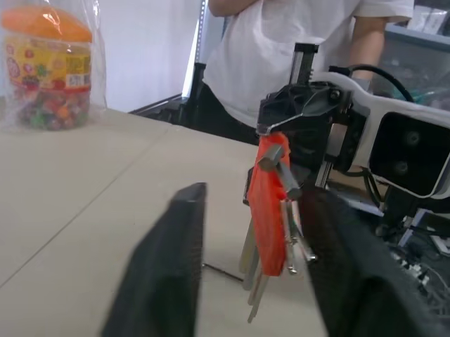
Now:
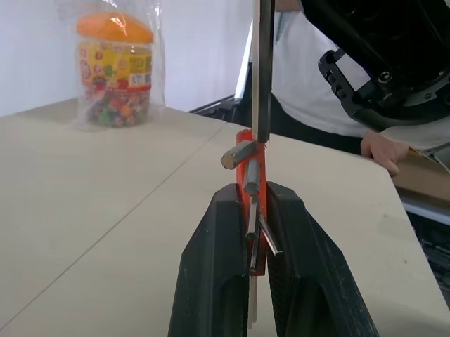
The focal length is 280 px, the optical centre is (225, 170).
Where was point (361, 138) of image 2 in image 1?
hidden
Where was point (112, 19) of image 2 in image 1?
[44, 15]
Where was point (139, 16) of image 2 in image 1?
[75, 13]
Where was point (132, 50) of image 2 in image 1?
[69, 49]
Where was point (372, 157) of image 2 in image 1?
hidden
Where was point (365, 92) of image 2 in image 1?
moved
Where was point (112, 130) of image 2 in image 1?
[47, 134]
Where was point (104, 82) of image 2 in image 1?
[36, 82]
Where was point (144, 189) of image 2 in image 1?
[84, 196]
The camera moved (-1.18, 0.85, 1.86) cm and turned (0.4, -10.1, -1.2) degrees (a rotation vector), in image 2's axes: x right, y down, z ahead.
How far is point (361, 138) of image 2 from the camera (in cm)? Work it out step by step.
In image 1: hidden, so can't triangulate
Depth by eye ≈ 77.0 cm
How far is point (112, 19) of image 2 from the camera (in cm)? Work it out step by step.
In image 1: (44, 15)
Lens distortion: too large to triangulate
Depth by eye ≈ 54.2 cm
